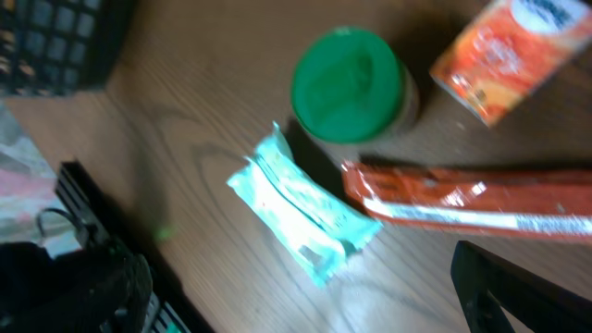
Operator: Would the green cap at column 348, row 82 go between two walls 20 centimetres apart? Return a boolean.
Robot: True
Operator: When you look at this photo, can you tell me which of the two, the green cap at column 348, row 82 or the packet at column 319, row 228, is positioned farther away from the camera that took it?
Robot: The packet.
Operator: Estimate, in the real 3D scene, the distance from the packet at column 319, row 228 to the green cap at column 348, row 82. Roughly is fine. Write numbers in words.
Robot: Twelve centimetres.
